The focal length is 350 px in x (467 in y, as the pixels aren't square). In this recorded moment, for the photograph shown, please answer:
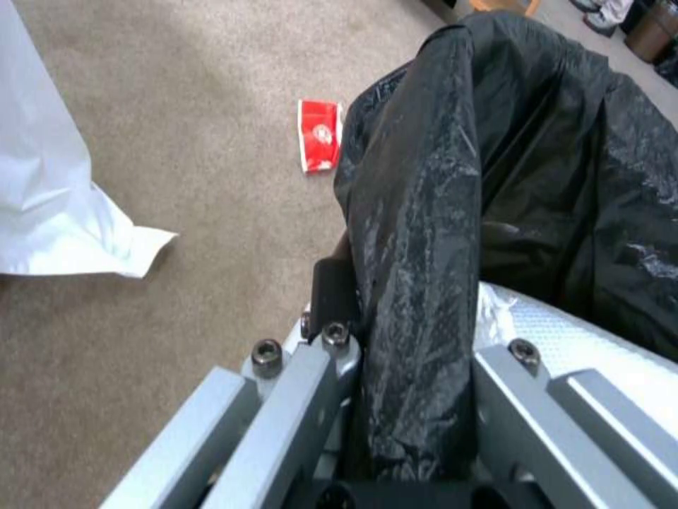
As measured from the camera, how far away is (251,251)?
0.577 meters

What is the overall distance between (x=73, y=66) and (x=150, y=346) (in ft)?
1.460

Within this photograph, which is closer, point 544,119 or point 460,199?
point 460,199

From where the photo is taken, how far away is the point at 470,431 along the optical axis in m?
0.087

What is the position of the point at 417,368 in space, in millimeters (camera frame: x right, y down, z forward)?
(20, 21, 86)

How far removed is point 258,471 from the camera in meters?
0.063

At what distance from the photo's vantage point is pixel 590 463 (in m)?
0.062

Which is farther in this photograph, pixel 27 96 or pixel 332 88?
pixel 332 88

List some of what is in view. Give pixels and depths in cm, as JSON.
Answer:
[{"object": "folded black bag", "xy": [424, 233], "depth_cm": 9.4}]

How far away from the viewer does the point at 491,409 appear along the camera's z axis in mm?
82

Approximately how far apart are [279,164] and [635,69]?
2.609m

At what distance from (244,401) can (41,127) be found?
447 mm

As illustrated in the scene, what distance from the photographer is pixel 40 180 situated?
372 mm

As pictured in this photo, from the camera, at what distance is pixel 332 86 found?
880 mm

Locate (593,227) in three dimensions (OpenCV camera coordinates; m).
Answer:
(0.138, -0.011, 0.186)

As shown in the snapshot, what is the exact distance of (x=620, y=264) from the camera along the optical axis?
0.597 ft

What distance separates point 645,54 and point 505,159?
126.28 inches

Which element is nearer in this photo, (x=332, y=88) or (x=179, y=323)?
(x=179, y=323)
